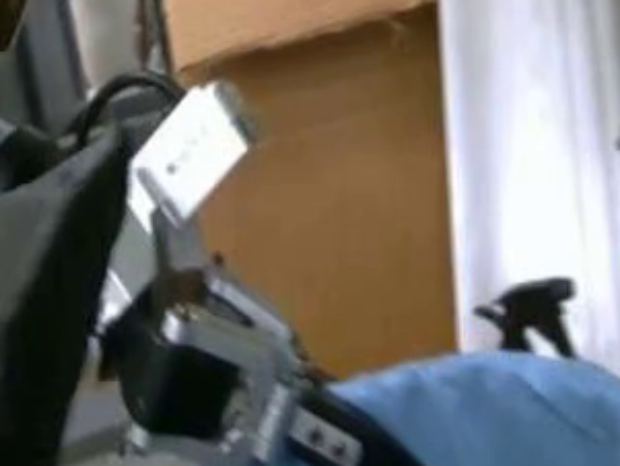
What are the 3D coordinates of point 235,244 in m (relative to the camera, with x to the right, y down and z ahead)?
(-0.094, 0.010, 0.855)

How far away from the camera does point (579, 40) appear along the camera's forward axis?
60.2cm

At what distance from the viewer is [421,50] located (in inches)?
32.95

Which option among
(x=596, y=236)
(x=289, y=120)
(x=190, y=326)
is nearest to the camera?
(x=190, y=326)

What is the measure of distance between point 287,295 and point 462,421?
0.602 meters

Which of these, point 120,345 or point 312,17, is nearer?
point 120,345

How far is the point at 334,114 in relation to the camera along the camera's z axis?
33.07 inches

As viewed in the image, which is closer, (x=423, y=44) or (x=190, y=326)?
(x=190, y=326)

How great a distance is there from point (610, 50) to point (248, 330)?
46.4cm

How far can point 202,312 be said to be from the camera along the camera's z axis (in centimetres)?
26.8

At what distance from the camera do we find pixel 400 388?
0.294m

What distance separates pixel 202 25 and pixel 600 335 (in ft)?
1.607

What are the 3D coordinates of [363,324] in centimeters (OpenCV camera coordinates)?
(7.4, 9.2, 91.3)

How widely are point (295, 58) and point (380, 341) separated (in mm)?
314

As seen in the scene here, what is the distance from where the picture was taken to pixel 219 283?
28.4 centimetres

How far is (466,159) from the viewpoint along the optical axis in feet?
2.272

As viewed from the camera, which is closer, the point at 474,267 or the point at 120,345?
the point at 120,345

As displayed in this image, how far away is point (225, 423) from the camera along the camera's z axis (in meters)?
0.269

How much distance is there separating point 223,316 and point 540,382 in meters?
0.133

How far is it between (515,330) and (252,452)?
0.406 metres

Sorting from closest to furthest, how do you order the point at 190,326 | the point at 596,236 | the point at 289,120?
the point at 190,326, the point at 596,236, the point at 289,120

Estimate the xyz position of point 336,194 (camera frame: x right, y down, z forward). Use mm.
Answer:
(36, -38, 866)

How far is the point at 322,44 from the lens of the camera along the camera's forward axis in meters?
0.812
